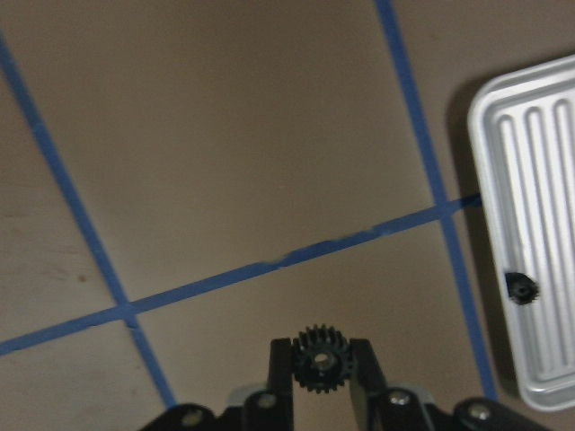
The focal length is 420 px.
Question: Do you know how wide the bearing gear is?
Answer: About 0.8in

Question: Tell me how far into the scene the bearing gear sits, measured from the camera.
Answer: About 5.6in

